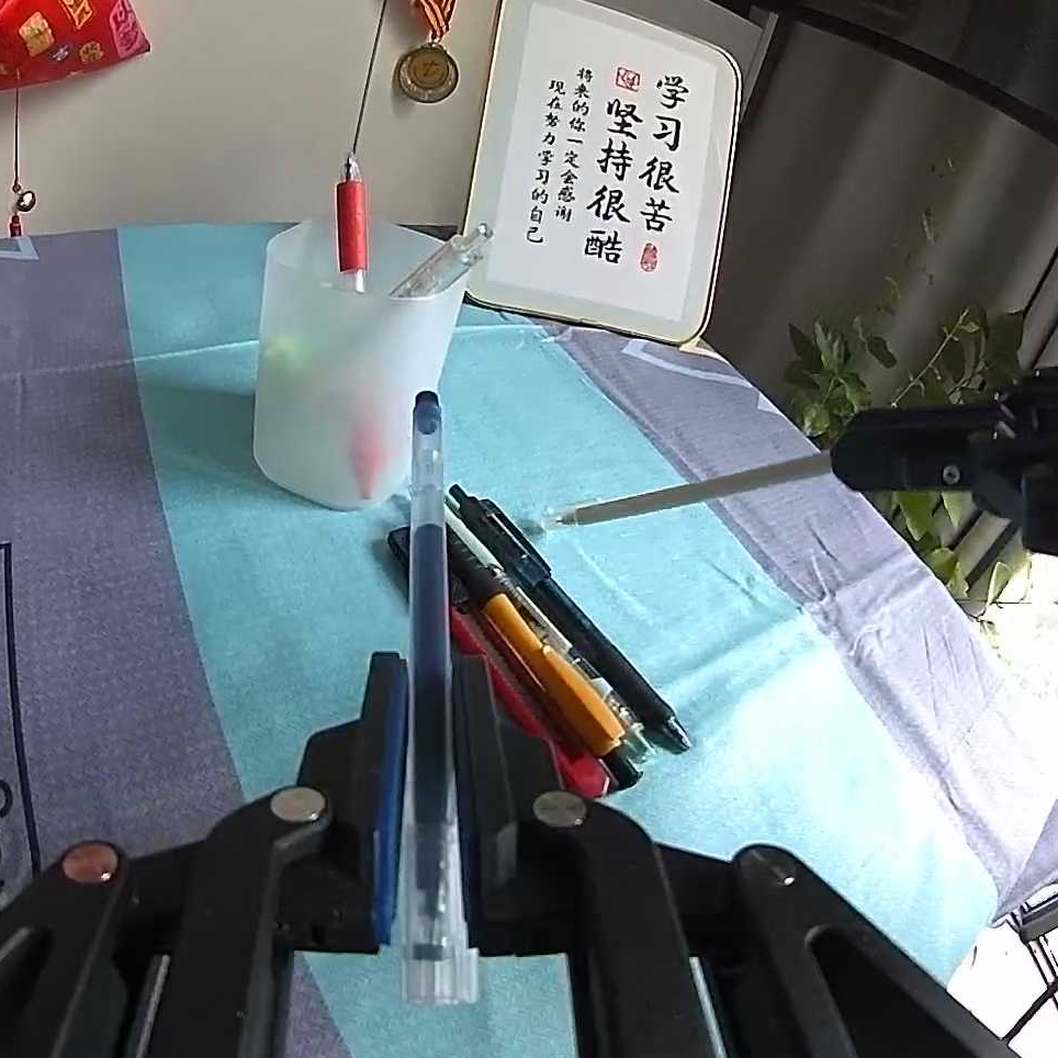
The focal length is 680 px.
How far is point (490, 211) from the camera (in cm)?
41.2
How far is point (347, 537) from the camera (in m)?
0.258
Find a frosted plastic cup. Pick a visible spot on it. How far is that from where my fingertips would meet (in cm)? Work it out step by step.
Where the fingertips would meet: pixel (437, 681), depth ≈ 13.1 cm
Frosted plastic cup: pixel (346, 361), depth ≈ 22.3 cm
Ahead = object depth − fingertip depth = 22.3 − 13.1 = 9.2 cm
Right of the fingertips ≈ -3.1 cm
Down from the fingertips ≈ -8.3 cm
Distance = √(ahead² + right² + down²) = √(9.2² + (-3.1)² + (-8.3)²) = 12.8 cm
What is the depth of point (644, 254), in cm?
43.9
